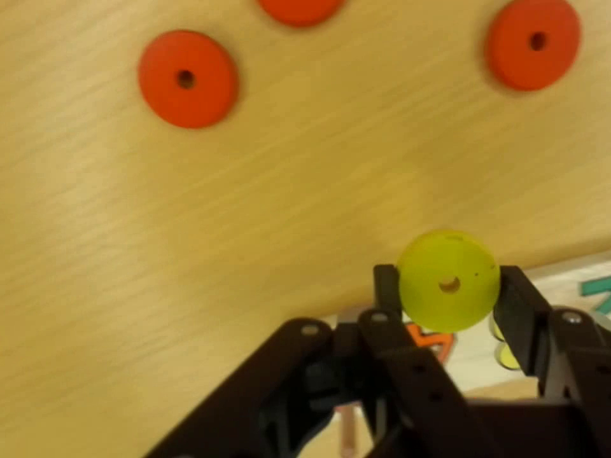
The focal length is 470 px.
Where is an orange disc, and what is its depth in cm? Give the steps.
Position in the image: (187, 70)
Edges: (155, 112), (221, 46)
Size in pixels = sqrt((221 - 155)**2 + (112 - 46)**2) = 93 px
True size ~ 3.6 cm
Distance from the camera = focal length * true size / size in pixels = 470 * 3.6 / 93 = 18.2 cm
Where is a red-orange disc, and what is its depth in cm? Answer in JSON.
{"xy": [303, 18], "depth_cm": 17.6}
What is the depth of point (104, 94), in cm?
19.0
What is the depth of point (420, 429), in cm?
7.9
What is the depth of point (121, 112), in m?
0.19
